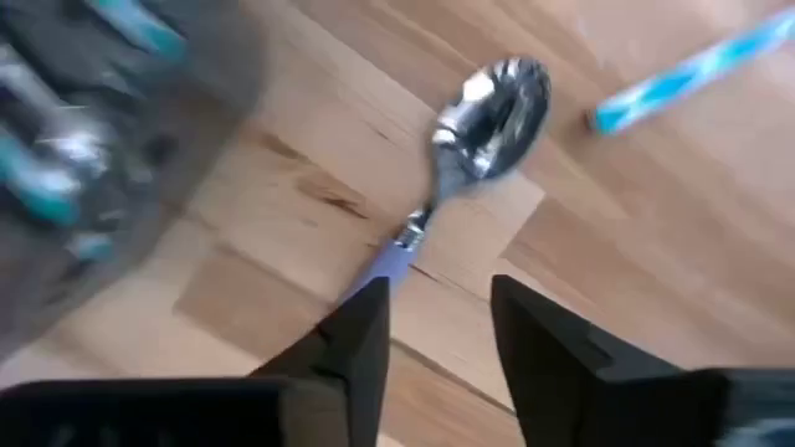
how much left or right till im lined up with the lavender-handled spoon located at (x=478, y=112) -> 1.8 cm right
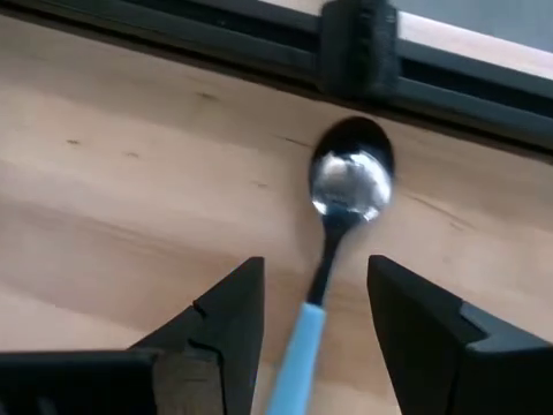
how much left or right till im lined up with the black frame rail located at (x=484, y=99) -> 5.6 cm right
